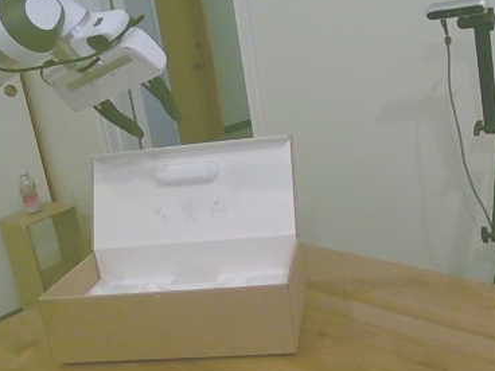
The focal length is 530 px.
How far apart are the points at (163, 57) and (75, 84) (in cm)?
15.5
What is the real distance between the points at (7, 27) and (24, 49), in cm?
3.2
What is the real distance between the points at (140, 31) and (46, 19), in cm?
14.3
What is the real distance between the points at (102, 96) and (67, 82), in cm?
5.7
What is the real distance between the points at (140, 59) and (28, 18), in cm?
17.1
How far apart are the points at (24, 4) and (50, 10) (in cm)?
3.8
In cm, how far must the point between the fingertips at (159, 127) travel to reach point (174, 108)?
5.6
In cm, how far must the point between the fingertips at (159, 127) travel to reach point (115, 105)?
8.1
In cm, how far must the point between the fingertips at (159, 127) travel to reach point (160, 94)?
8.4
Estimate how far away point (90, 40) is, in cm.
75.7
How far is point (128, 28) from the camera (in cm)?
78.5
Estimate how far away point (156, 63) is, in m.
0.794
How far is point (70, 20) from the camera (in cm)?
75.2
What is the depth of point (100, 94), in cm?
85.1
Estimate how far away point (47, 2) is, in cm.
69.0
